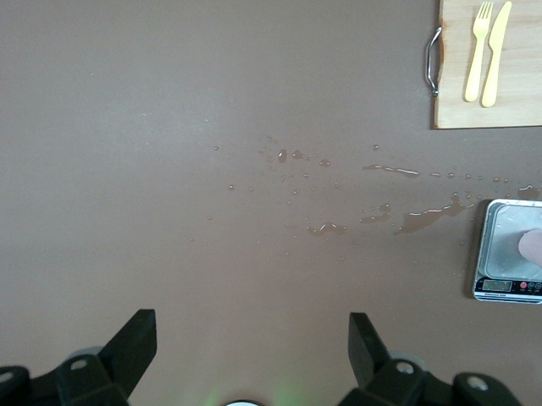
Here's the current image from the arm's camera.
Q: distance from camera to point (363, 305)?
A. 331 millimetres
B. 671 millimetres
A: B
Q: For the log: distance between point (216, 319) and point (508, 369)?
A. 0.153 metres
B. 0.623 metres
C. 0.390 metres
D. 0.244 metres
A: B
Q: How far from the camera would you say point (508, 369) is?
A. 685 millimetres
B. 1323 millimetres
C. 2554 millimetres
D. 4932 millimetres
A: A
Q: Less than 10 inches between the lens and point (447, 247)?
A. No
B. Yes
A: A
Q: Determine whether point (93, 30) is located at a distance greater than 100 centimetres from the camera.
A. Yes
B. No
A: B
